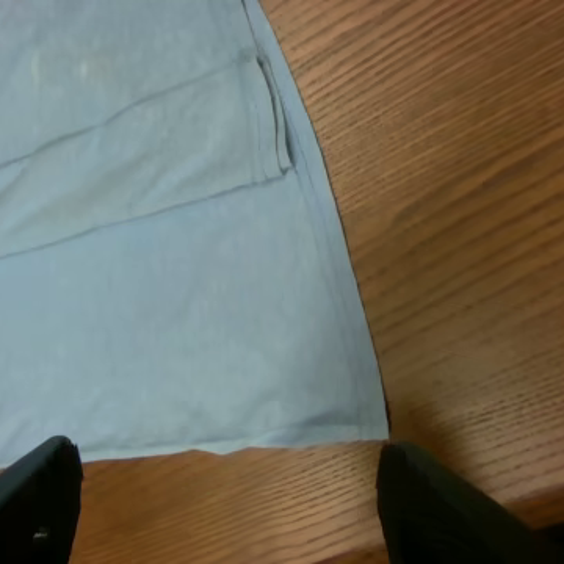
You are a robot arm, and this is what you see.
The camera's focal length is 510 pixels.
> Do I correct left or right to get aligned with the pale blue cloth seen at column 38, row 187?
left
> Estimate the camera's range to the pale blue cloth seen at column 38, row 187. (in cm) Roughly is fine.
~31cm
